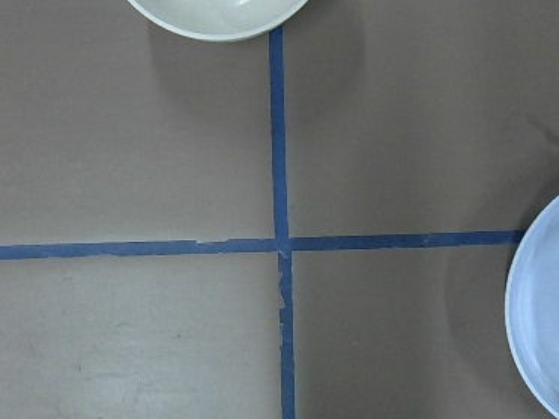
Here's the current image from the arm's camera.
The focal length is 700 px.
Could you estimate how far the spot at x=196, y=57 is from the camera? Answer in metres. 0.504 m
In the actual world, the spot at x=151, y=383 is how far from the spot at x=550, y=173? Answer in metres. 0.328 m
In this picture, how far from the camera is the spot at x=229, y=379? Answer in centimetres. 50.1 cm
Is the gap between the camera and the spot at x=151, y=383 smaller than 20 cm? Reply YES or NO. NO
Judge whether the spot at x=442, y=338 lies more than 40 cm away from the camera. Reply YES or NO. YES
